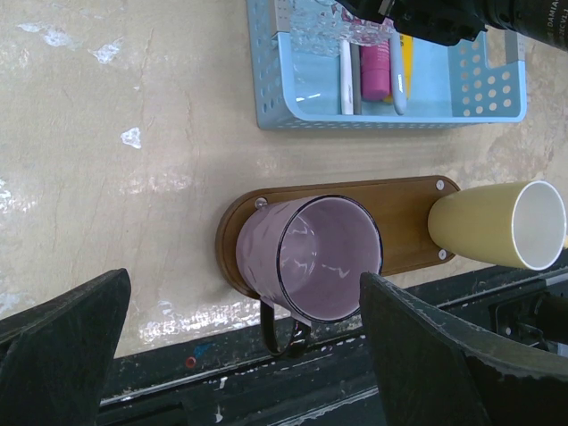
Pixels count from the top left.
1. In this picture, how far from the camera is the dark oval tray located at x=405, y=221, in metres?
0.420
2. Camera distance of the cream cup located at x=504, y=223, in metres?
0.344
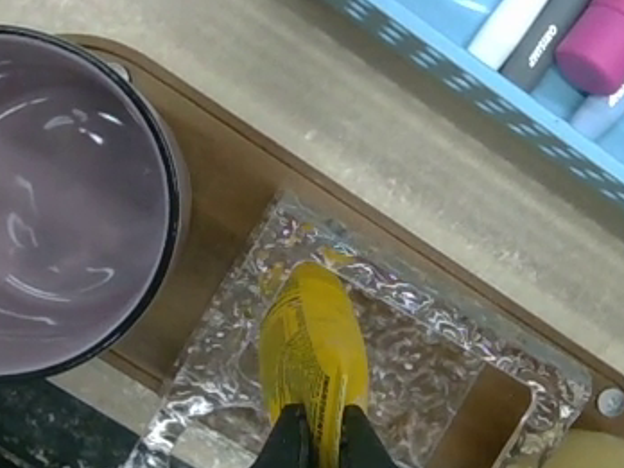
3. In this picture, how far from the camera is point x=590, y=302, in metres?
0.322
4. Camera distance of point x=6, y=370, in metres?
0.196
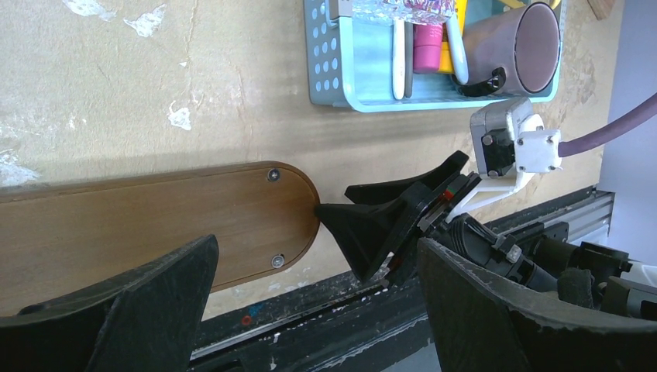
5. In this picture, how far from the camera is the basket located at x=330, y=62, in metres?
0.267
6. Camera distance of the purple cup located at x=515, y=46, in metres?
0.320
